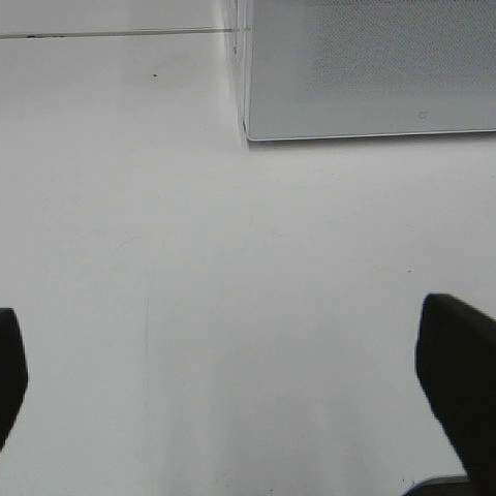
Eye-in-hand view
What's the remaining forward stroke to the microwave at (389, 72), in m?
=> Around 0.411 m to go.
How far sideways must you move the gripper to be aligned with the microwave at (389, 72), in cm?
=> For the microwave at (389, 72): 16.7 cm to the right.
